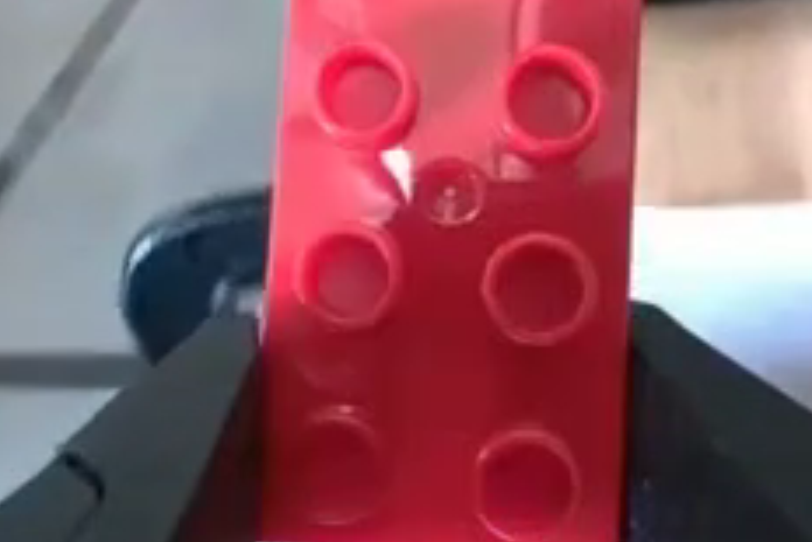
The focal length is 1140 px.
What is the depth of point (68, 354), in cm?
174.7
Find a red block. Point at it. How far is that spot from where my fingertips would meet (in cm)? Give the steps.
Where the fingertips would meet: pixel (431, 373), depth: about 11.0 cm
Red block: pixel (446, 274), depth: about 9.4 cm
Ahead = object depth - fingertip depth = 9.4 - 11.0 = -1.6 cm
Right of the fingertips: about 0.0 cm
Down from the fingertips: about -1.1 cm
Straight-line distance = sqrt(ahead^2 + right^2 + down^2) = sqrt((-1.6)^2 + 0.0^2 + (-1.1)^2) = 1.9 cm
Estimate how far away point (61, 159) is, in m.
2.196
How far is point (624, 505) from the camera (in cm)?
9.1
